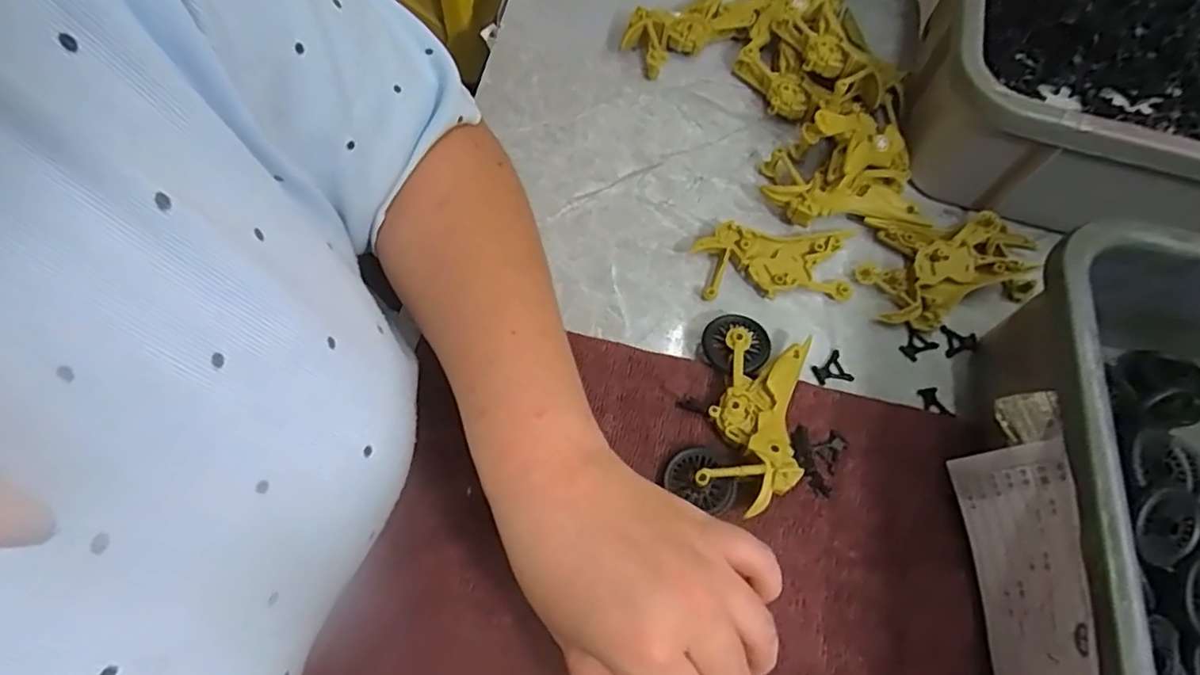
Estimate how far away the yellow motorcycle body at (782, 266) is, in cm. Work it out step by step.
Opposite edges: (691, 246), (842, 247)
Real size ≈ 9.4 cm
Size in the image = sqrt((842 - 691)^2 + (247 - 246)^2) = 151 px
Focal length ≈ 630 px
Distance = focal length * real size / size in the image = 630 * 9.4 / 151 = 39.2 cm
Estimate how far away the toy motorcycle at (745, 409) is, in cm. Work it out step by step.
Opposite edges: (810, 337), (742, 515)
Real size ≈ 10.4 cm
Size in the image = sqrt((810 - 742)^2 + (515 - 337)^2) = 191 px
Distance = focal length * real size / size in the image = 630 * 10.4 / 191 = 34.3 cm
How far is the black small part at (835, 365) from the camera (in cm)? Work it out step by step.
Opposite edges: (833, 349), (851, 382)
Real size ≈ 2.2 cm
Size in the image = sqrt((851 - 833)^2 + (382 - 349)^2) = 38 px
Distance = focal length * real size / size in the image = 630 * 2.2 / 38 = 36.5 cm
